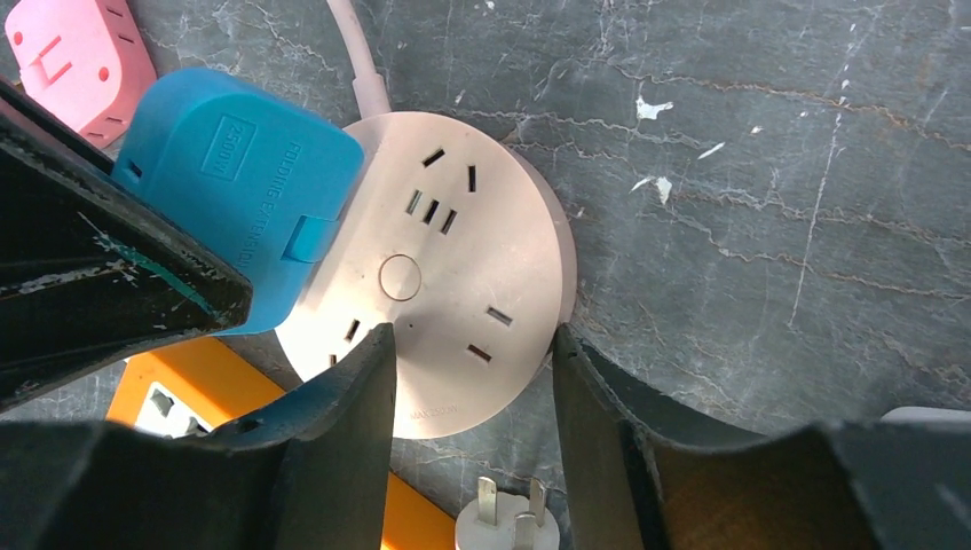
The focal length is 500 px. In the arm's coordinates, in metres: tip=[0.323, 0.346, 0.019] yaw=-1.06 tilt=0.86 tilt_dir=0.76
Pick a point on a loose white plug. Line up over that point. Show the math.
Loose white plug: pixel (503, 521)
Spot straight below the gripper: (477, 332)
Gap right in the picture ≈ 0.005 m
Gap up in the picture ≈ -0.067 m
Picture right, in the arm's axes = (cos(yaw), sin(yaw)) = (cos(-1.06), sin(-1.06)) = (0.489, -0.872)
Picture up, in the arm's axes = (-sin(yaw), cos(yaw)) = (0.872, 0.489)
Move = gap right × picture right + gap up × picture up = 0.005 × (0.489, -0.872) + (-0.067) × (0.872, 0.489) = (-0.056, -0.037) m
Target = tip + move = (0.323, 0.346) + (-0.056, -0.037) = (0.267, 0.309) m
Distance to move = √((-0.056)² + (-0.037)²) = 0.067 m
Lined up to begin with (within 0.02 m)? 0.067 ≥ 0.02, so no
